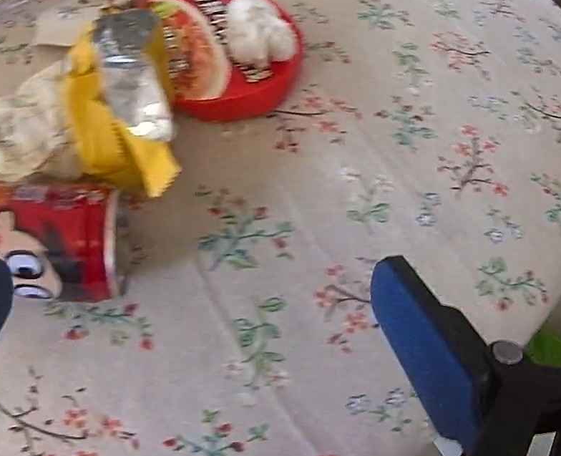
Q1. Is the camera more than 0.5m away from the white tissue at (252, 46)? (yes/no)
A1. no

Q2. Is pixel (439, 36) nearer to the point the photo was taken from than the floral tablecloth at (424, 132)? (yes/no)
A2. no

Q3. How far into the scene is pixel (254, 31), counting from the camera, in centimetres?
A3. 22.1cm

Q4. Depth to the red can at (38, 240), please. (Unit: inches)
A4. 5.8in

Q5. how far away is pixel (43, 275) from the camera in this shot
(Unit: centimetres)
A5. 15.1cm

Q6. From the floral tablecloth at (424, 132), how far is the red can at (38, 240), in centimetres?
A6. 22.5cm

